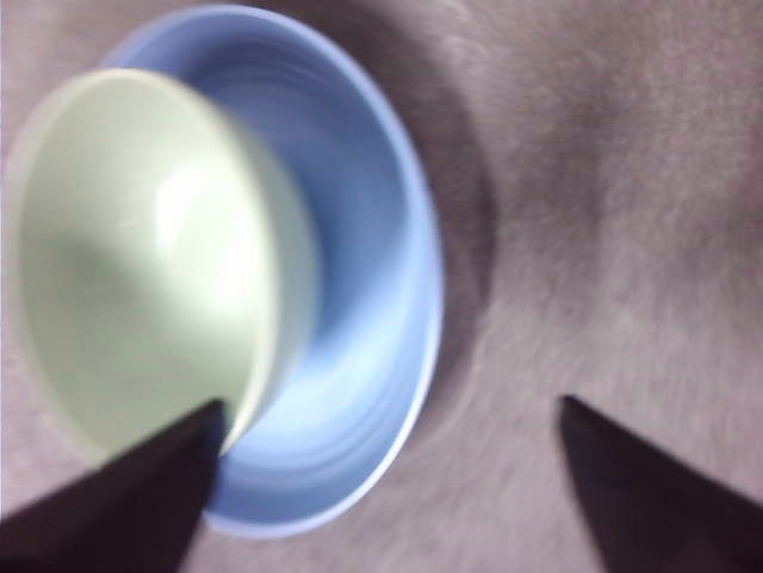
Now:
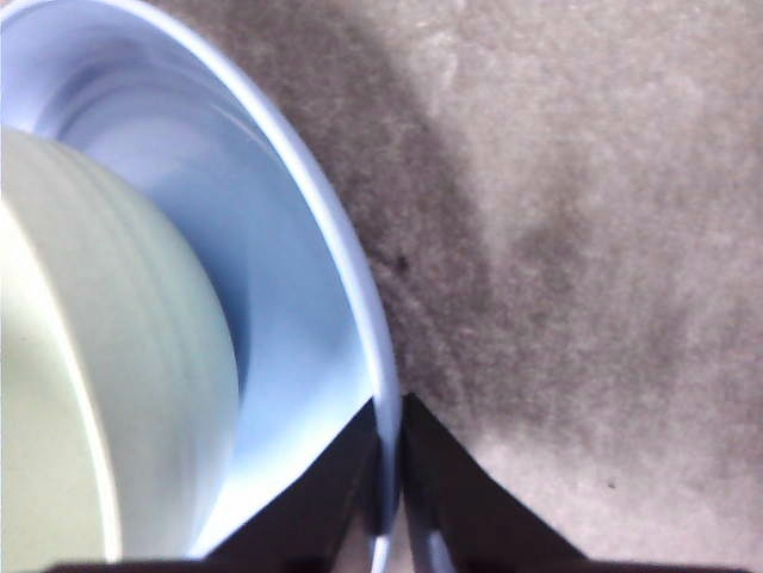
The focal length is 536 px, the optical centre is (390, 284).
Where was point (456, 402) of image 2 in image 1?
[465, 277]
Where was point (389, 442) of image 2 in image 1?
moved
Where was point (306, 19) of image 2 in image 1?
[360, 33]
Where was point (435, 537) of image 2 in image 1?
on the gripper
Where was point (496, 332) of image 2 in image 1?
[491, 222]
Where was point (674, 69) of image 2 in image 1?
[588, 48]
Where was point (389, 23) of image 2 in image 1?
[416, 32]
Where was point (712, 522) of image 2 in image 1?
[631, 320]
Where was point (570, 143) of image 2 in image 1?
[532, 96]
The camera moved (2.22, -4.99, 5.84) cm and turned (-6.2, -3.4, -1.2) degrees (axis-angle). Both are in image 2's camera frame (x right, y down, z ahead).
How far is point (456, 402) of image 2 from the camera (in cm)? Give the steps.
Same point in image 1: (465, 277)
Lens distortion: small
Corrected for the turn = (465, 277) rotated by (6.2, 3.4, 1.2) degrees = (499, 220)
Shift in y = 220 - 402 = -182 px
Pixels from centre = 220 - 284 = -64 px
Depth = (focal length · move down - pixels from centre · move ahead) / shift = (536 · (-4.99) - (-64) · 5.84) / (-182) = (-2674.64 - (-373.76)) / (-182) = -2300.88 / (-182) = 12.6 cm
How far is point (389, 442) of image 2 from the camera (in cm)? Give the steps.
Same point in image 1: it moved, so can't triangulate
Depth by eye ≈ 10.2 cm
